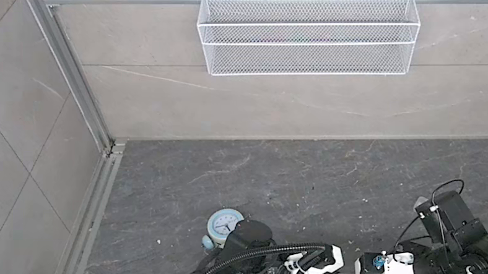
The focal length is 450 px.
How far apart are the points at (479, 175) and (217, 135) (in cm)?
71.1
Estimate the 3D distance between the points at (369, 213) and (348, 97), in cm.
30.9
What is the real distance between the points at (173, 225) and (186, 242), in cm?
5.8
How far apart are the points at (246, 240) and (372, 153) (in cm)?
66.3
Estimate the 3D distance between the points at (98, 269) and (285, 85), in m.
0.615
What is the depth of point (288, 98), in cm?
117.0
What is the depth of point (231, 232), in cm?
63.7
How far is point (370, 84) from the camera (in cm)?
114.0
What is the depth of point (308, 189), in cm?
113.2
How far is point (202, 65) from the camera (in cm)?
93.9
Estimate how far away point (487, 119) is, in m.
1.228
